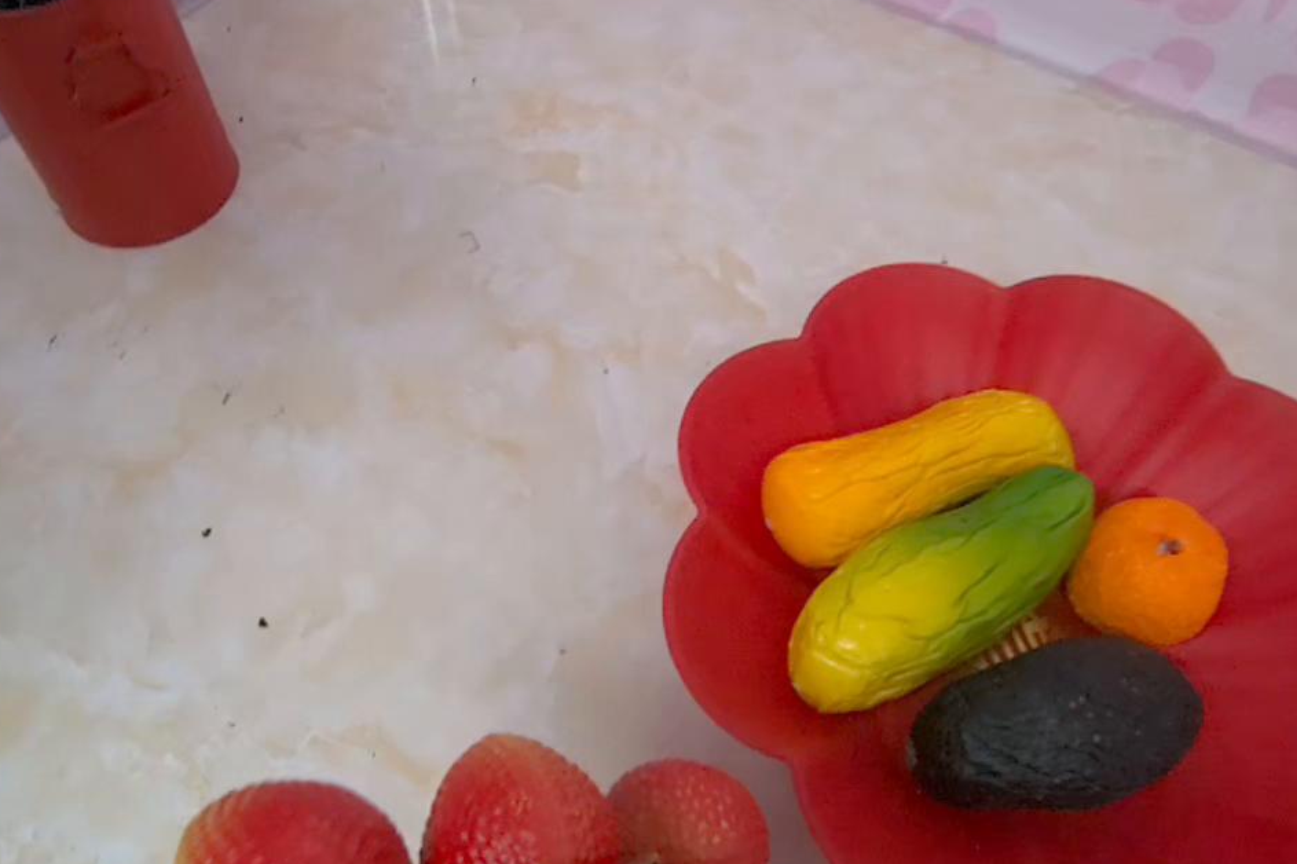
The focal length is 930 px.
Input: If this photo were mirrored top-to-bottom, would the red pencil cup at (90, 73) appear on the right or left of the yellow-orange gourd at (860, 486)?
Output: Left
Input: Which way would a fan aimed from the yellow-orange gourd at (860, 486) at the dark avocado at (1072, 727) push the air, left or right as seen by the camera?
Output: Right
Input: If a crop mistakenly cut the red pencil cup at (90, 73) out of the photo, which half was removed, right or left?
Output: Left
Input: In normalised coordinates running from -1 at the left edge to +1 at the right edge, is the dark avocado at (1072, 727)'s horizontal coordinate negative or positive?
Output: Positive
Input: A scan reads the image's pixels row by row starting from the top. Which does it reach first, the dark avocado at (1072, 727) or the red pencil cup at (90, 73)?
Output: The red pencil cup
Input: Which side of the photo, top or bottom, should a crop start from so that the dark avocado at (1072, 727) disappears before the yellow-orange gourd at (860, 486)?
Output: Bottom
